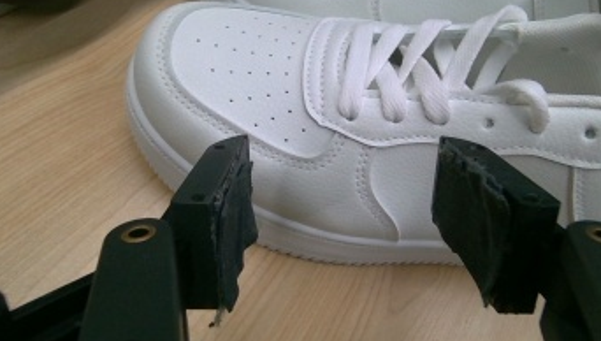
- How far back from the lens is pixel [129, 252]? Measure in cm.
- Around 7 centimeters.
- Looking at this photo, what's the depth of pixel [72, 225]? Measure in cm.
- Depth: 16 centimeters.
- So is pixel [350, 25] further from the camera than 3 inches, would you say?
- yes
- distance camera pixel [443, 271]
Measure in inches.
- About 8 inches from the camera.
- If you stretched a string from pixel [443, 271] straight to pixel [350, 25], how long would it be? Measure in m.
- Estimated: 0.13 meters.
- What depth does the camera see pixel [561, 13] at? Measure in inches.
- It's roughly 6 inches from the lens.
